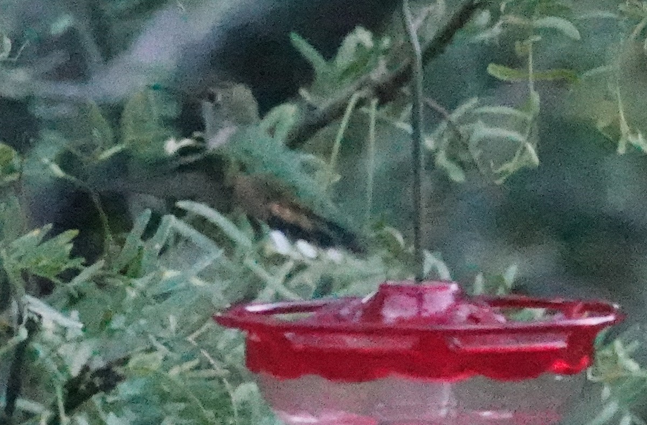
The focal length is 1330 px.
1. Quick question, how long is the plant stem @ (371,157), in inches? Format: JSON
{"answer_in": 2.4}
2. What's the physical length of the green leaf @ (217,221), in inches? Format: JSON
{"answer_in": 1.6}
